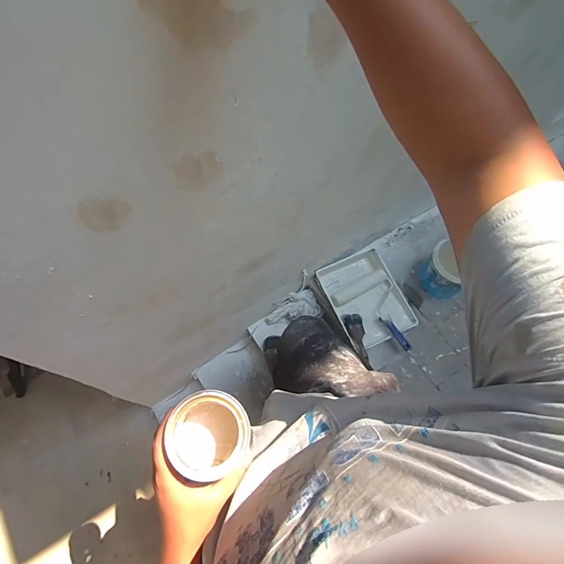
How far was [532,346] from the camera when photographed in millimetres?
248

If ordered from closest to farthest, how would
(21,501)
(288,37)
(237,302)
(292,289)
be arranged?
(288,37)
(237,302)
(292,289)
(21,501)

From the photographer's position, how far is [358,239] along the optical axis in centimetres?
147.7

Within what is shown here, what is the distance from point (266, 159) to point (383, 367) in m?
0.975

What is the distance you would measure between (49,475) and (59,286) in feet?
5.050

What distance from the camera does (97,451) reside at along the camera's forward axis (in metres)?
1.703

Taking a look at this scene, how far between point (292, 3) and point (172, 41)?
161mm

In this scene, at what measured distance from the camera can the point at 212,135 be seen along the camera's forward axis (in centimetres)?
54.1

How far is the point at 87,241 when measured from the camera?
0.553 meters

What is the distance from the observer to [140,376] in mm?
1209

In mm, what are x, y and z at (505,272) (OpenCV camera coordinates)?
(168, -7, 279)

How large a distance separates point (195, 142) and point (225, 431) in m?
0.431

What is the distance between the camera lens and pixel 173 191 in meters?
0.583

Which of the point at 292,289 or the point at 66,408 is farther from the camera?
the point at 66,408

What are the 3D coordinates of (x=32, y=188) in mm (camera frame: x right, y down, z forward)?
(-320, -119, 430)

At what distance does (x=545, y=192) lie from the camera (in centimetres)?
28.5

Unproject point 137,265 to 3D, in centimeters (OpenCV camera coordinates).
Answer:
(-28.5, -3.2, 67.3)

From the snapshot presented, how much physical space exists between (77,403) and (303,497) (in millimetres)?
1842

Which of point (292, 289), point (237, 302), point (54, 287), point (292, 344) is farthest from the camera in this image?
point (292, 289)

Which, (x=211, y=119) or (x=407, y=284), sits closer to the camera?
(x=211, y=119)

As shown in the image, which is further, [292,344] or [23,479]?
[23,479]

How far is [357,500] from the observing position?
0.826 ft

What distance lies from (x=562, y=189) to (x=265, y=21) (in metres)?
0.381
